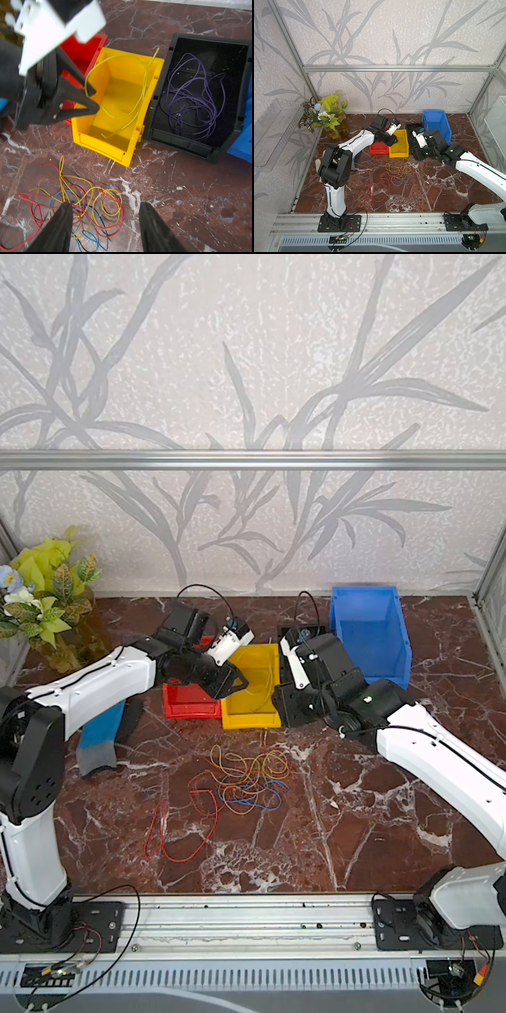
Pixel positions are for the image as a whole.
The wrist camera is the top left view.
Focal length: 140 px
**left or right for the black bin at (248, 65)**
right

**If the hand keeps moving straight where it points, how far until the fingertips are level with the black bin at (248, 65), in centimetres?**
about 16.4 centimetres

